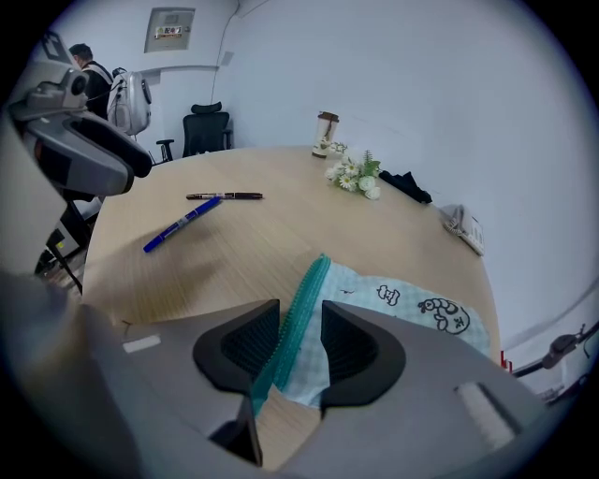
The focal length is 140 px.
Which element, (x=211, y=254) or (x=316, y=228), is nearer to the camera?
(x=211, y=254)

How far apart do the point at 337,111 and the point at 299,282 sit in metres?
0.91

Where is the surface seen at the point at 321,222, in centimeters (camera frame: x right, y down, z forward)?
(3.9, -2.4, 24.1)

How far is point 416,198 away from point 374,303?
581 millimetres

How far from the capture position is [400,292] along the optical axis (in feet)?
0.38

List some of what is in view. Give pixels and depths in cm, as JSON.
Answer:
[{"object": "blue pen", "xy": [182, 225], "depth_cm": 17.0}]

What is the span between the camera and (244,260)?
160 mm

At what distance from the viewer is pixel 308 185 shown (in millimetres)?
337

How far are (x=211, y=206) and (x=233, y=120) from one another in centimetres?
178.7

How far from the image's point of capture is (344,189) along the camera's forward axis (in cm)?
36.5

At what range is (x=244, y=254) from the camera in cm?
16.6

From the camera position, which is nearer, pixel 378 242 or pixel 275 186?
pixel 378 242

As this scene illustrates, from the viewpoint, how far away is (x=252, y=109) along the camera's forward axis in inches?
40.95

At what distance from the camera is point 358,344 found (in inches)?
2.47

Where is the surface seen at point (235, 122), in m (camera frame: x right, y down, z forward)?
(-0.719, -1.298, 1.273)

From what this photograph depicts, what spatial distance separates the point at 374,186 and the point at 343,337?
35.8cm

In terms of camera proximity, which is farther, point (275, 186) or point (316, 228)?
point (275, 186)

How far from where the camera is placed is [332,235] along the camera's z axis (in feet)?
0.73
